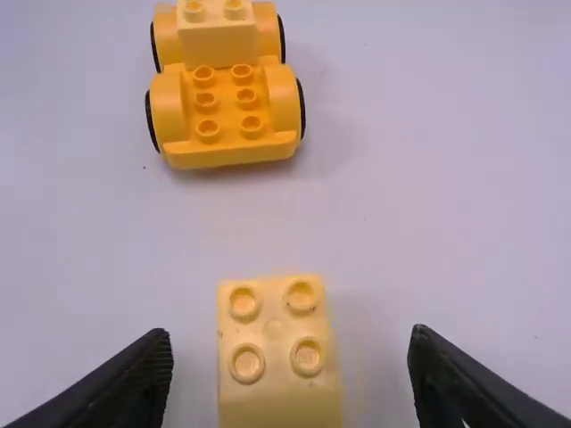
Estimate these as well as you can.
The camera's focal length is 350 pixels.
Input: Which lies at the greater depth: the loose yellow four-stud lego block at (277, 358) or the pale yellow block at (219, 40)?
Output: pale yellow block
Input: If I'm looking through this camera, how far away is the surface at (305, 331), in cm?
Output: 9.3
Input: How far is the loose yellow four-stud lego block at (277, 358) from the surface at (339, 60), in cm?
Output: 16.6
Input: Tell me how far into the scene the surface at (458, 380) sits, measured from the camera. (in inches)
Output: 2.7
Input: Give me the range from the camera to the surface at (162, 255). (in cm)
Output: 12.9
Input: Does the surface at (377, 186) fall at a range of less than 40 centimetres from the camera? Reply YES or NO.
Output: YES.
